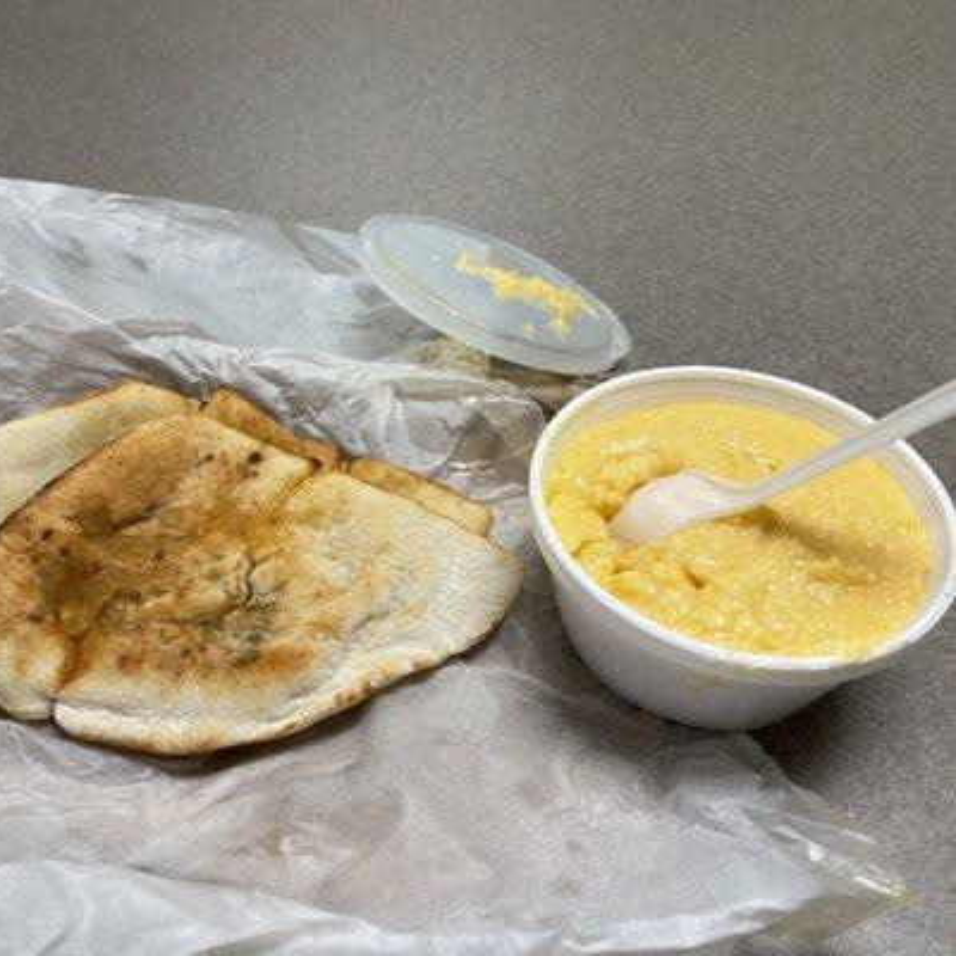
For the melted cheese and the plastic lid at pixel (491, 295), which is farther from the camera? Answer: The plastic lid
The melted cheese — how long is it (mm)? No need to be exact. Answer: 110 millimetres
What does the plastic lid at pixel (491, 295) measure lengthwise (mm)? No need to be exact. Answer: 97 millimetres
